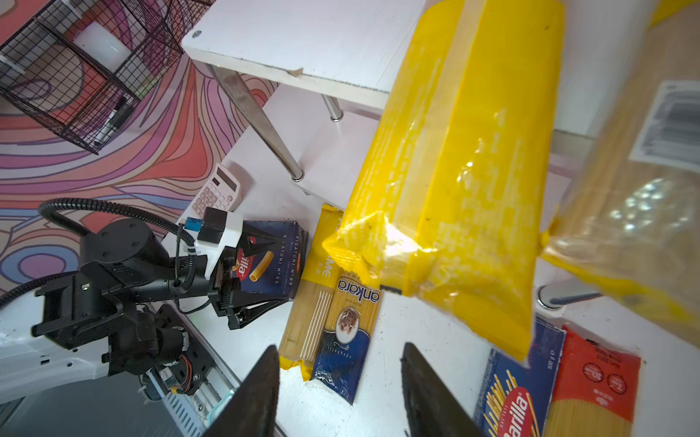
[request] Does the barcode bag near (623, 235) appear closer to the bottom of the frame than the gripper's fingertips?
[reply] no
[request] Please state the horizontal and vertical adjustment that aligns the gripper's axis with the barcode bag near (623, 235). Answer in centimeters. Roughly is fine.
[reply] right 10 / up 5
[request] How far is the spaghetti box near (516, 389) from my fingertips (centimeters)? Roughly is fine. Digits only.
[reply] 37
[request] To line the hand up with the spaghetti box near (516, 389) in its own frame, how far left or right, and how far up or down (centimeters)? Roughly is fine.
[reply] right 24 / down 25
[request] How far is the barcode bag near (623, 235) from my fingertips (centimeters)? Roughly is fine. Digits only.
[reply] 11
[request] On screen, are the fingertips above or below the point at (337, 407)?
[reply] above
